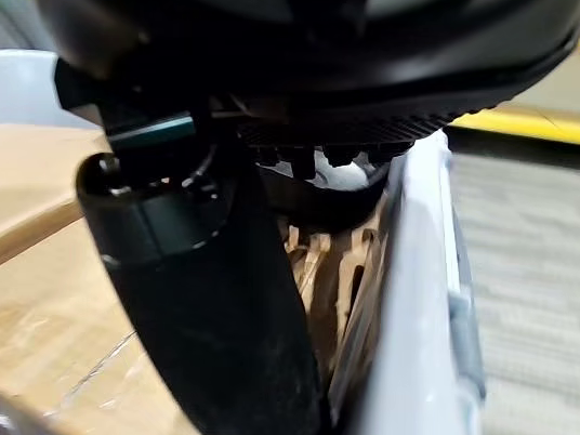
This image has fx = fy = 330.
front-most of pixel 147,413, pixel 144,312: pixel 144,312
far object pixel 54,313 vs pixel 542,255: pixel 542,255
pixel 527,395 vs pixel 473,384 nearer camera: pixel 473,384
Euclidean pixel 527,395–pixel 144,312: 25.9 inches
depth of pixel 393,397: 2.6 inches
